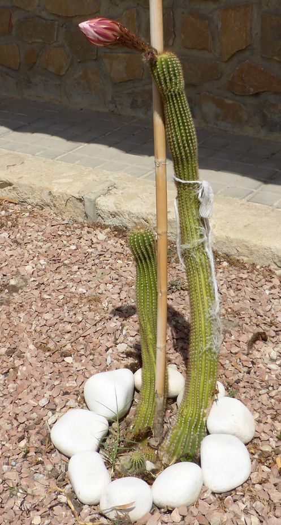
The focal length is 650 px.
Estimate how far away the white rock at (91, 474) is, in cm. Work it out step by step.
Edge pixels: (90, 450), (90, 505)
Actual size ≈ 20.1 cm
Size in the image = 505 - 450 = 55 px
Depth = focal length · actual size / size in the image = 650 · 20.1 / 55 = 237.5 cm
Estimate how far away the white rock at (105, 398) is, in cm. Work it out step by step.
Edge pixels: (108, 371), (109, 421)
Actual size ≈ 21.4 cm
Size in the image = √((109 - 108)² + (421 - 371)²) = 50 px
Depth = focal length · actual size / size in the image = 650 · 21.4 / 50 = 278.2 cm
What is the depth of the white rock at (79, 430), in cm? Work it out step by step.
Edge pixels: (50, 431), (107, 431)
Actual size ≈ 23.2 cm
Size in the image = 107 - 50 = 57 px
Depth = focal length · actual size / size in the image = 650 · 23.2 / 57 = 264.6 cm
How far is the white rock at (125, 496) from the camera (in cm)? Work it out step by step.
Edge pixels: (100, 500), (152, 500)
Actual size ≈ 18.8 cm
Size in the image = 152 - 100 = 52 px
Depth = focal length · actual size / size in the image = 650 · 18.8 / 52 = 235.0 cm
